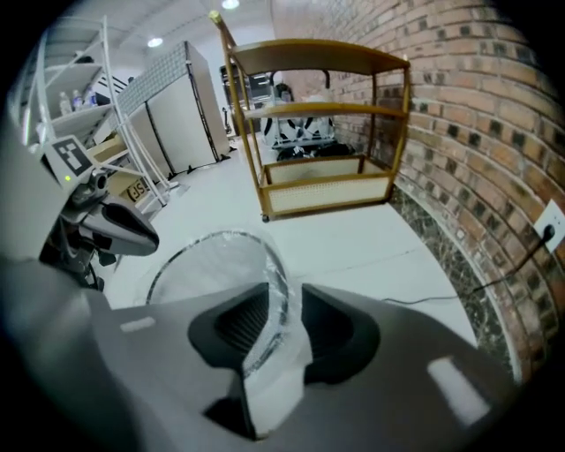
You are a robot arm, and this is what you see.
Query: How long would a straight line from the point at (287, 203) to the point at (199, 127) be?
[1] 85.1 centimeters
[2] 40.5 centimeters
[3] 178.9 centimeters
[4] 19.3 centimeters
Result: 3
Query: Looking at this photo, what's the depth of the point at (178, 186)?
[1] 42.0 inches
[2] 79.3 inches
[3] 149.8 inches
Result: 1
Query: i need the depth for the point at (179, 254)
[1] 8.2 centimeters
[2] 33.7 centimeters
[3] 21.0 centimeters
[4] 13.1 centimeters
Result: 3
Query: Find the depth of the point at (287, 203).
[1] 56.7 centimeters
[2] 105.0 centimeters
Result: 1
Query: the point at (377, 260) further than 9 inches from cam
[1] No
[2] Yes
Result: 2
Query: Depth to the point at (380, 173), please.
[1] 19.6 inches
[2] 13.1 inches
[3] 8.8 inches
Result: 1
